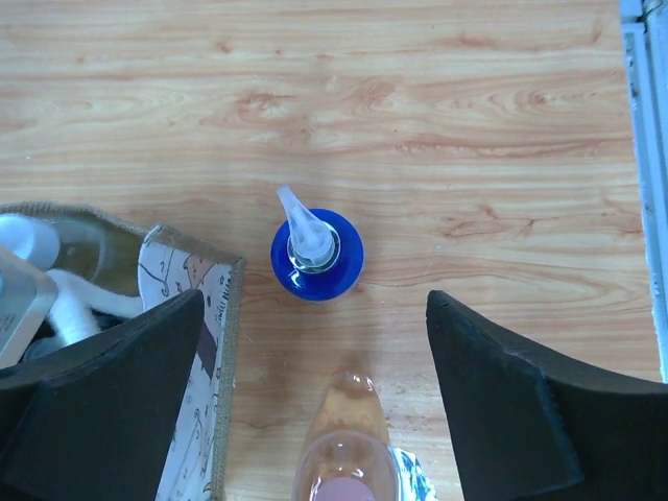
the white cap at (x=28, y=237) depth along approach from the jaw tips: 51 mm
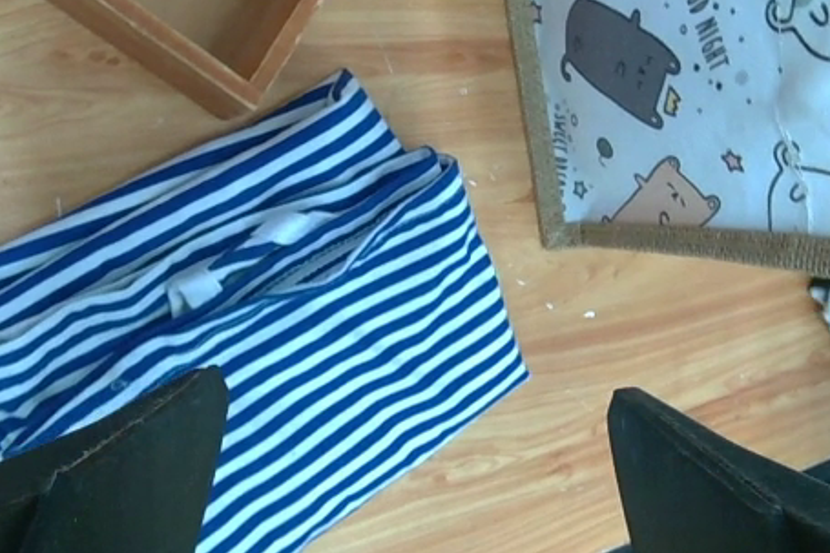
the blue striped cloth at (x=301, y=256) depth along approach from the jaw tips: 102 mm
